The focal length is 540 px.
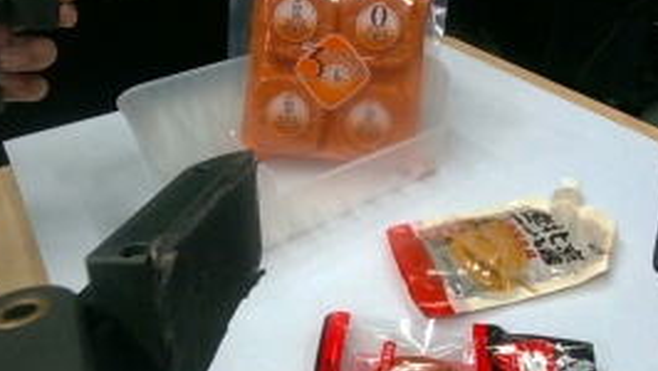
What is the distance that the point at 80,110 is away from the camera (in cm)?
135.4

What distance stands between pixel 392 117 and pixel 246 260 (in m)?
0.37

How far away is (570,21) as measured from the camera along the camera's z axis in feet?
5.03

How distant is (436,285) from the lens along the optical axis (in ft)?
1.12

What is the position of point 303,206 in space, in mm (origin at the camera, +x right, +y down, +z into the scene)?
(-17, 15, 396)

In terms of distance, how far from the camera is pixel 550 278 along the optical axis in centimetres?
34.6

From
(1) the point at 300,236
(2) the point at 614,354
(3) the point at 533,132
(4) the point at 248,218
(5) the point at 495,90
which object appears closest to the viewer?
(4) the point at 248,218

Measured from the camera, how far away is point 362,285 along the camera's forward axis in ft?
1.22

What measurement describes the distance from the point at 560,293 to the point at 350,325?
5.61 inches

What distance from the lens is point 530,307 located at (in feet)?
1.11

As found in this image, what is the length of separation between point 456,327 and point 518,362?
0.151 ft

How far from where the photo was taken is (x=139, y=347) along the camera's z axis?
72mm

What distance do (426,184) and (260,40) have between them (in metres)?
0.18

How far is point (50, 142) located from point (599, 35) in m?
1.48

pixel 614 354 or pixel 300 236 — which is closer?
pixel 614 354

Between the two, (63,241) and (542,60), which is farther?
(542,60)

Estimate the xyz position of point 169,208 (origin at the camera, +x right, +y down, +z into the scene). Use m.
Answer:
(-0.022, 0.003, 0.080)

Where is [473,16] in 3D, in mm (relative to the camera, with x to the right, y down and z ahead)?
(467, -548, 1669)

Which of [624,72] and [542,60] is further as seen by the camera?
[542,60]

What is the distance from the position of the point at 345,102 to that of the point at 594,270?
0.763 feet

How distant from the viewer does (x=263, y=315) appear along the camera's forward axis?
0.36m

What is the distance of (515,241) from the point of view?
14.34 inches

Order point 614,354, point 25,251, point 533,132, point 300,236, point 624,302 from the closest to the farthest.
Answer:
1. point 614,354
2. point 624,302
3. point 300,236
4. point 25,251
5. point 533,132
